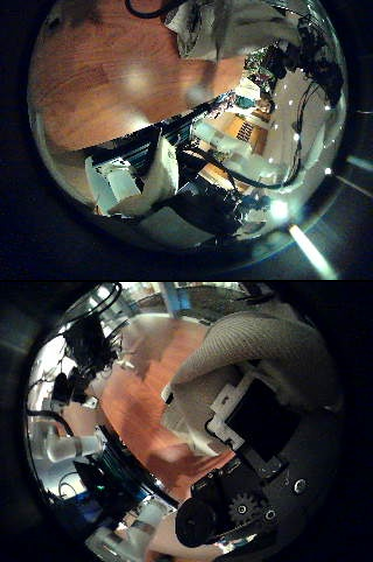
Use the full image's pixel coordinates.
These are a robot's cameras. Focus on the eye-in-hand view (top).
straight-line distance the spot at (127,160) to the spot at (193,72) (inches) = 14.7
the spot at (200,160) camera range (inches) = 15.8
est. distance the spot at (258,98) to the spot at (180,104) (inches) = 48.6
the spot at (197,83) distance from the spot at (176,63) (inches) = 4.3
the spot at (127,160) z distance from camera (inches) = 8.7
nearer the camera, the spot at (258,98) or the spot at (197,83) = spot at (197,83)
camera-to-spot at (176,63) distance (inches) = 7.8
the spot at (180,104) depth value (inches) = 10.0
